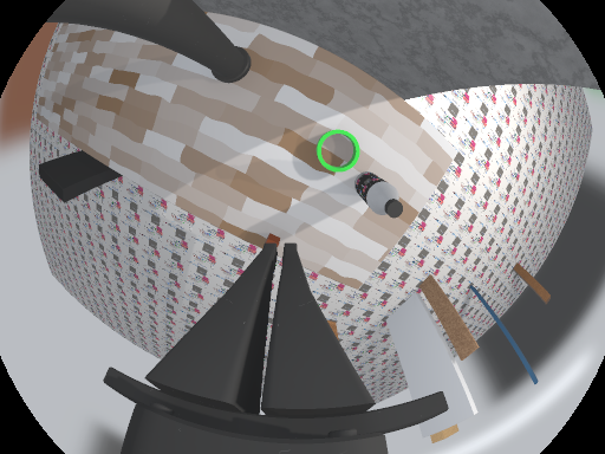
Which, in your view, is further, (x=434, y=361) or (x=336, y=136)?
(x=434, y=361)

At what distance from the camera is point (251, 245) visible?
157.2 centimetres

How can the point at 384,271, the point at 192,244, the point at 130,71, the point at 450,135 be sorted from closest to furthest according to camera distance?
the point at 130,71 < the point at 450,135 < the point at 192,244 < the point at 384,271

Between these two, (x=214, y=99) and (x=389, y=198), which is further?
(x=214, y=99)

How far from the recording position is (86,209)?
140.0cm

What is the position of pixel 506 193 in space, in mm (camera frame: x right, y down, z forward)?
(2102, -347, 1338)

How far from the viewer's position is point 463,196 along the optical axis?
137.8 centimetres

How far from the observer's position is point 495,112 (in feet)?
3.332

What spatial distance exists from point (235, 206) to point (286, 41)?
0.414 metres

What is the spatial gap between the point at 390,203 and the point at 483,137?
1.781 metres

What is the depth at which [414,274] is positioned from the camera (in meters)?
1.729

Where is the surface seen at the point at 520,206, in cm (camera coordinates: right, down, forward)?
(253.4, -24.0, 139.1)

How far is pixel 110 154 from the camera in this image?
0.404 metres

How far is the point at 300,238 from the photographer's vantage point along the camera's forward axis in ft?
1.737

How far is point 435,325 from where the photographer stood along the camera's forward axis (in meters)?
1.423

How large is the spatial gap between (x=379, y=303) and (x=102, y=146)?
230.9cm

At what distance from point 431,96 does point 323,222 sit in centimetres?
138.3
